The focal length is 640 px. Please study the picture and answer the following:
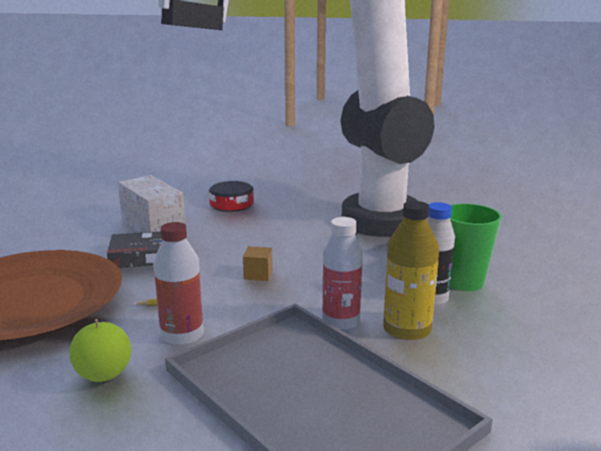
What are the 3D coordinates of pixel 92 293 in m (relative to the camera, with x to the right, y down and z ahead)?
(-0.286, 0.094, 0.874)

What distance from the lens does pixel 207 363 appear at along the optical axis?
2.403ft

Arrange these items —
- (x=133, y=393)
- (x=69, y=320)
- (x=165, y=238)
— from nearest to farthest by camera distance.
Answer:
(x=133, y=393)
(x=165, y=238)
(x=69, y=320)

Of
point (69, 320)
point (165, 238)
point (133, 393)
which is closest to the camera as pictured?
point (133, 393)

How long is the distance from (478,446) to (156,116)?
1.527 meters

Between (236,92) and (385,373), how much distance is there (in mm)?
1698

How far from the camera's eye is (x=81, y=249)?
1031 millimetres

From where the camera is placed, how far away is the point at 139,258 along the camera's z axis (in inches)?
38.03

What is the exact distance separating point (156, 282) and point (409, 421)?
32.6 centimetres

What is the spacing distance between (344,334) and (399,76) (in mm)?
445

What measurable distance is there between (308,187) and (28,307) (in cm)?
62.9

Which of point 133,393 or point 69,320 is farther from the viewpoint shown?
point 69,320

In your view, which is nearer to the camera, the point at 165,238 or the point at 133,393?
the point at 133,393

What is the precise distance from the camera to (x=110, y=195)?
126.8 cm

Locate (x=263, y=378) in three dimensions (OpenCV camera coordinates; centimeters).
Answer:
(-4.1, 17.0, 70.6)

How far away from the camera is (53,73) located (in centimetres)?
265.4

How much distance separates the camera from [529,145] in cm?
160.7

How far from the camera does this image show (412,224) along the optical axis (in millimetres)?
746

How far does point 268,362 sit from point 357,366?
101mm

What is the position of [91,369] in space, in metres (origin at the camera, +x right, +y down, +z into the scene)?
(-0.222, 0.153, 0.676)

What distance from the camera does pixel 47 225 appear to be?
1121 mm

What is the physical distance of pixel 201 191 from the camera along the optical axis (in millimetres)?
1287
